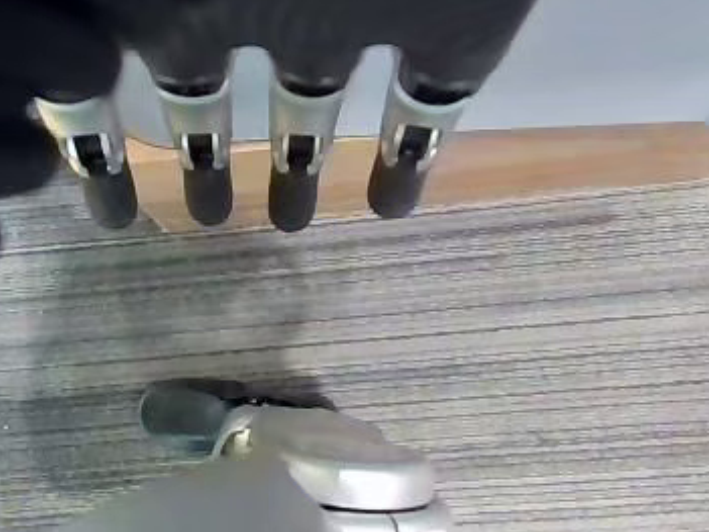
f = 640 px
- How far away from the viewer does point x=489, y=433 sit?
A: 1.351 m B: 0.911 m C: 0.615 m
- C: 0.615 m
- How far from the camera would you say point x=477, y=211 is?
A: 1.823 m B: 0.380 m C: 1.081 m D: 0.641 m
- D: 0.641 m
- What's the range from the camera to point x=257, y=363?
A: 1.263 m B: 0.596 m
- B: 0.596 m
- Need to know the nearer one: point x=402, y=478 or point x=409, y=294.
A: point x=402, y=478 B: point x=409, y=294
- A: point x=402, y=478
